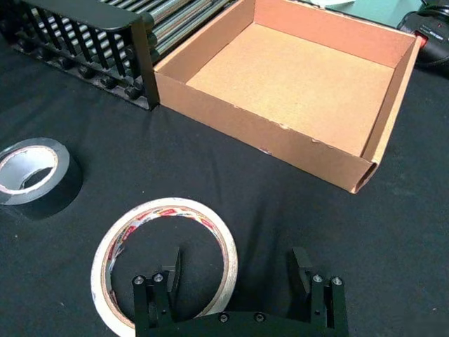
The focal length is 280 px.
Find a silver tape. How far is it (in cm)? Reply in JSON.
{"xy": [38, 158], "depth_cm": 21.7}
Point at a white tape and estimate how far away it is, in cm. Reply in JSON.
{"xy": [169, 206], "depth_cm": 20.5}
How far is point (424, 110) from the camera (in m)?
0.28
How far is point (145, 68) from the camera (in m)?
0.23
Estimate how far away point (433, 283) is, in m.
0.18
